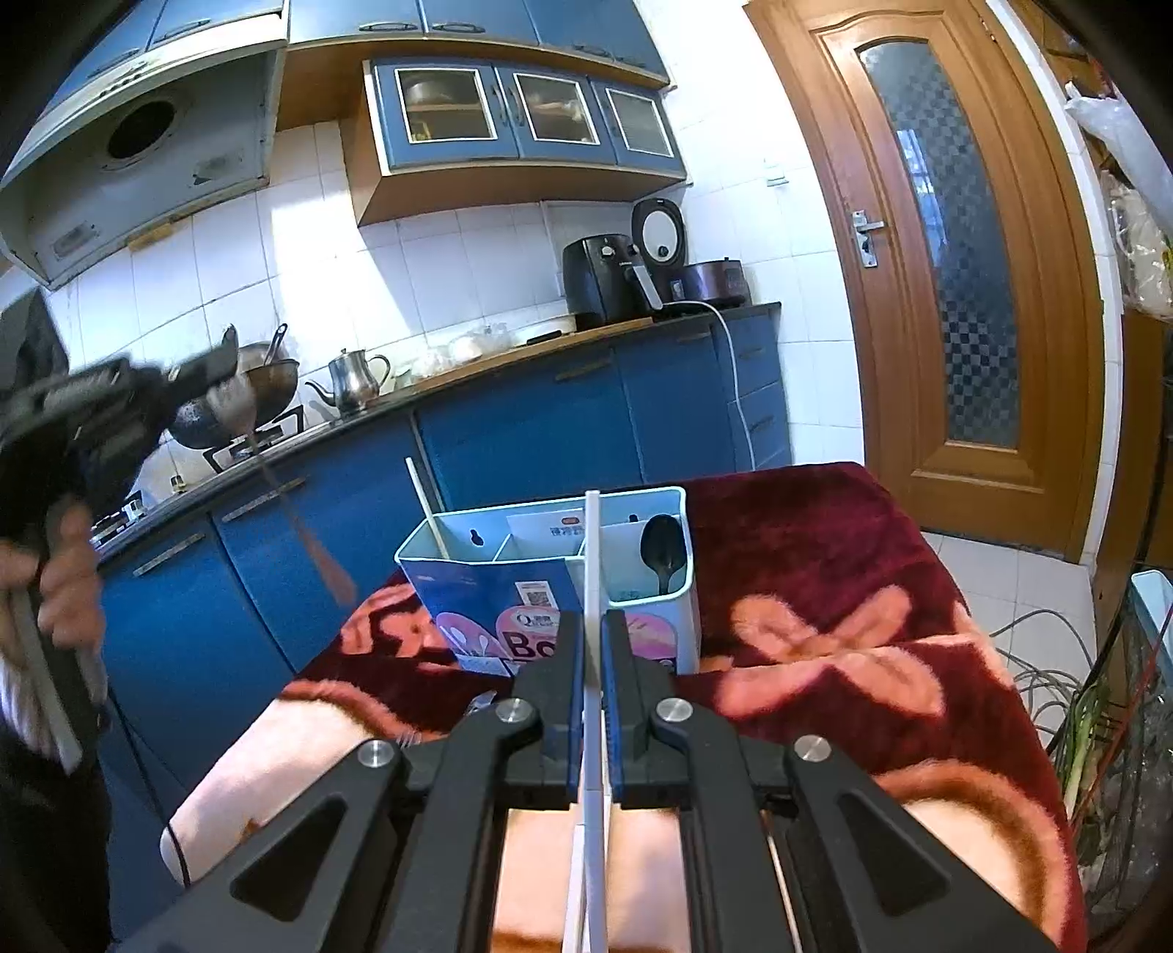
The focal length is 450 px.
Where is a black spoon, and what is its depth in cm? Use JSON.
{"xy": [661, 544], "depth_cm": 28.0}
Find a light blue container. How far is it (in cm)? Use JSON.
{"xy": [495, 600], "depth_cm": 26.5}
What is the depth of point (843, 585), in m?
0.302
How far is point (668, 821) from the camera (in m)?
0.177
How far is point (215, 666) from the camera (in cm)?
51.9
